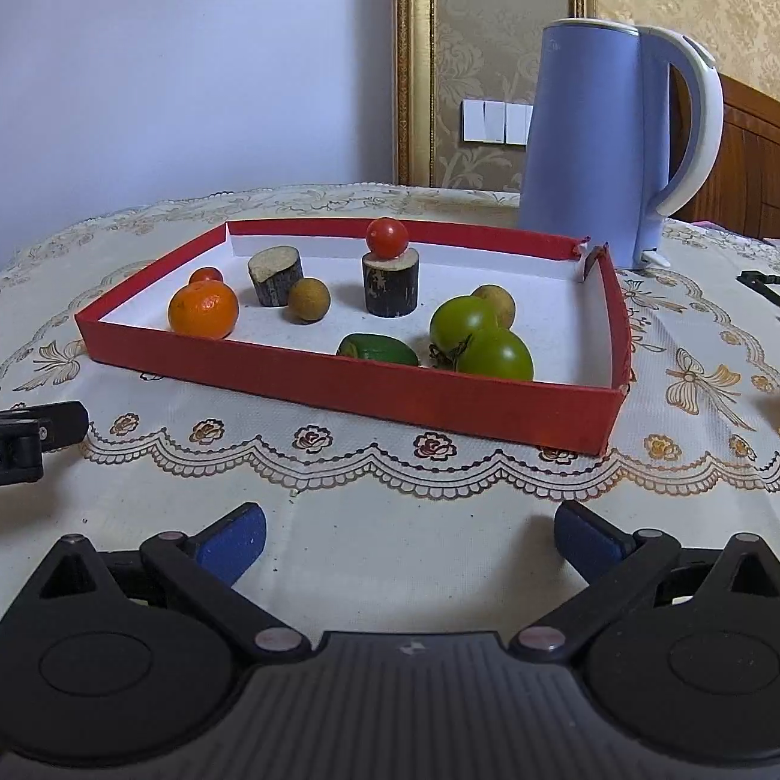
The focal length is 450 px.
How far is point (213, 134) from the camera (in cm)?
80.3
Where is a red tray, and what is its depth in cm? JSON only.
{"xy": [573, 320], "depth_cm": 27.3}
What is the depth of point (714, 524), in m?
0.148
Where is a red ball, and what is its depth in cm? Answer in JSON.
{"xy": [387, 236], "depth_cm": 25.4}
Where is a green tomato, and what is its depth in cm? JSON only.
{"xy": [497, 353], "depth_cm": 19.1}
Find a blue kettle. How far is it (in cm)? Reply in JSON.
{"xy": [597, 147], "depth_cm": 31.0}
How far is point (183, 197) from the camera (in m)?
0.876
